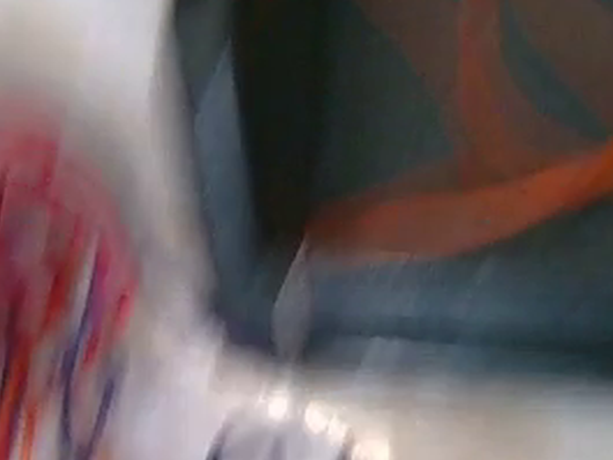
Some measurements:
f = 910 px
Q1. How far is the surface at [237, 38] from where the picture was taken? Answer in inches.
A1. Maybe 5.4 in.

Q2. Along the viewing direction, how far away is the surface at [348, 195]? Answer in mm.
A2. Approximately 200 mm.

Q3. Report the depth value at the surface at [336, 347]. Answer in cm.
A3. It's about 16.0 cm away.

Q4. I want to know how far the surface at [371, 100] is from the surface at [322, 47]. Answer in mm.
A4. I'd say 16 mm.

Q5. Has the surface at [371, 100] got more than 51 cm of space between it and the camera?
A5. no

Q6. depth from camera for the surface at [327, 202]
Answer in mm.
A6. About 201 mm.

